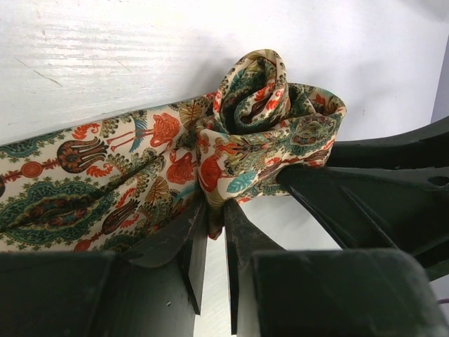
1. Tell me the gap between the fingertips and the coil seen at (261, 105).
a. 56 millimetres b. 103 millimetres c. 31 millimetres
a
